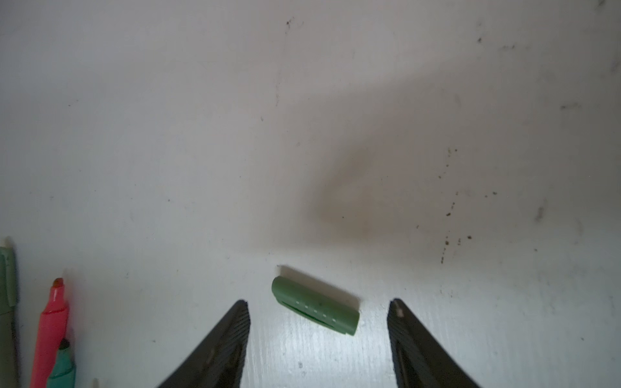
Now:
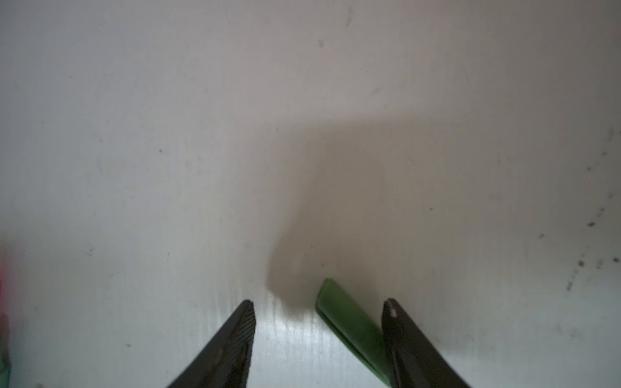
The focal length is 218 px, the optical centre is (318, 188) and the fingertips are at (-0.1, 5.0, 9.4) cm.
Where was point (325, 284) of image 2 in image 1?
[276, 278]
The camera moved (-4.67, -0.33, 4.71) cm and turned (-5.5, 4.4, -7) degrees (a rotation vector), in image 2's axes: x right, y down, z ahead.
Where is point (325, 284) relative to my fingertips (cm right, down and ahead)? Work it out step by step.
Same point in image 1: (276, 278)
Lens distortion: small
Without the rotation = (276, 278) rotated by (5.5, -4.4, 7) degrees = (251, 249)
Parallax in x = 251 - 325 = -74 px
Pixels from centre = 251 - 318 = -67 px
Depth = (focal length · move right - pixels from centre · move ahead) / parallax = (218 · (-4.67) - (-67) · 4.71) / (-74) = (-1018.06 - (-315.57)) / (-74) = -702.49 / (-74) = 9.5 cm
Right of the camera ≈ 0.3 cm
Down from the camera ≈ 3.9 cm
Offset = (right, down, depth) - fingertips = (0.3, 3.9, 9.5) - (-0.1, 5.0, 9.4) = (0.4, -1.1, 0.1) cm
Would the fingertips close on that exact spot? maybe
